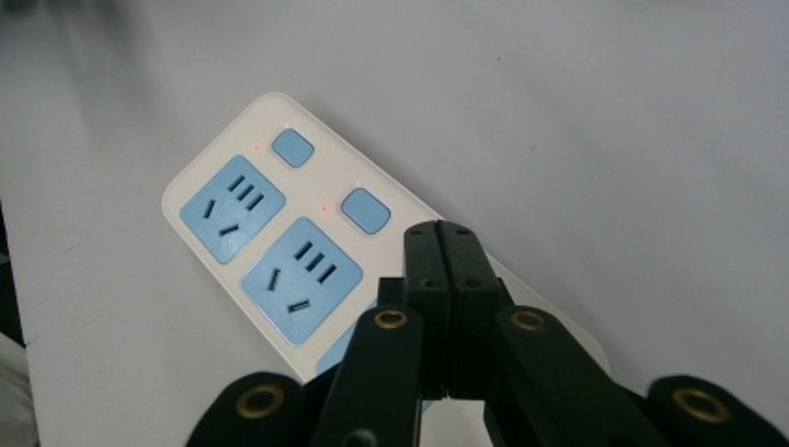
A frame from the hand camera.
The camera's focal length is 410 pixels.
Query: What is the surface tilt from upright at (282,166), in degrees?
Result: 89
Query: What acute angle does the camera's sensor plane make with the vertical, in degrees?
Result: 67
